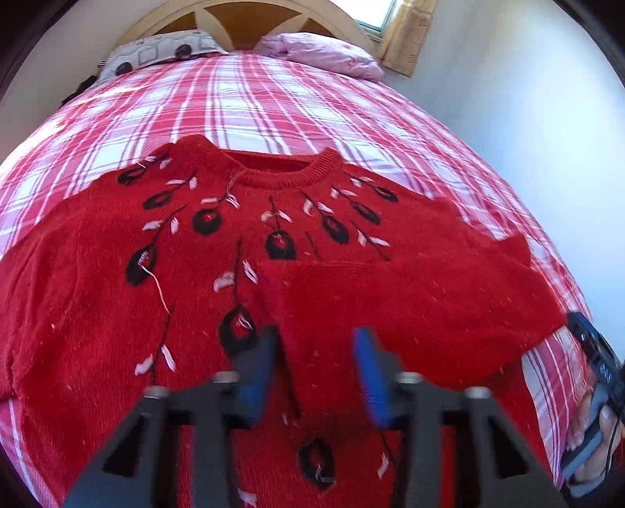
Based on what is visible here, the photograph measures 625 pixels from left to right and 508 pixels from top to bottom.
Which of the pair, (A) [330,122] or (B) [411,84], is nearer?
(A) [330,122]

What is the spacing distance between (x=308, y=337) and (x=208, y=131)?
25.4 centimetres

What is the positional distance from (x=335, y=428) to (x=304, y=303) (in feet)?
0.220

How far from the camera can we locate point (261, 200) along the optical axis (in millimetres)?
176

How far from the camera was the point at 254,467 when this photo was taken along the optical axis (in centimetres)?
7.9

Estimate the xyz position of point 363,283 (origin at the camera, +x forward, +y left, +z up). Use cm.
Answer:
(14.2, -2.9, -0.9)

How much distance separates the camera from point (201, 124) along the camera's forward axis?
0.233 metres

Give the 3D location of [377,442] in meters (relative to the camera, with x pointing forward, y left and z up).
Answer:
(0.099, -0.033, -0.091)

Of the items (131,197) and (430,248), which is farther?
(430,248)

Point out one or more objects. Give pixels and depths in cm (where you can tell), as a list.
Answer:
- loose white thread (158,285)
- collar (274,172): 20.2 cm
- checked bedspread (274,102): 34.8 cm
- red sweater (117,281): 10.7 cm

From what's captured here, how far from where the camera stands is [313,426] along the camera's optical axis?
0.098 metres

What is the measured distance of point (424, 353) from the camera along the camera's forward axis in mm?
119

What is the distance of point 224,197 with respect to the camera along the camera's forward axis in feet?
0.544

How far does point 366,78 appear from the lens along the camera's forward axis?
90.1 cm

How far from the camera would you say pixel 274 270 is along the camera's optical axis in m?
0.135

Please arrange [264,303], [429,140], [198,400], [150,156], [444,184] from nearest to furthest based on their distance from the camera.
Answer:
[198,400] → [264,303] → [150,156] → [444,184] → [429,140]

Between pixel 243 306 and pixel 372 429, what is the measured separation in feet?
0.318

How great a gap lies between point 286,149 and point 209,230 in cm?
15.1
